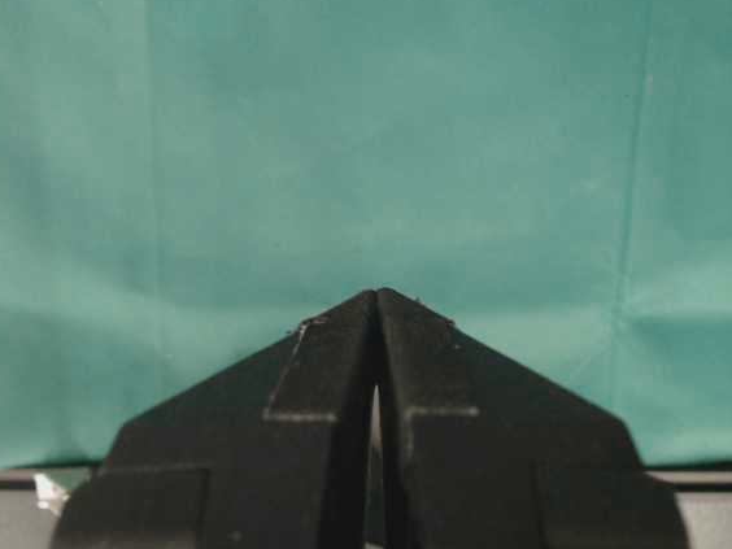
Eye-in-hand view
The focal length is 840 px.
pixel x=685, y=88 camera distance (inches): 13.2
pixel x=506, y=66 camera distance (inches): 13.1
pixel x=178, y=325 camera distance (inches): 14.2
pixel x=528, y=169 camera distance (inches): 13.5
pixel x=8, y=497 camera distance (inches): 15.0
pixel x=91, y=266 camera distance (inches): 13.9
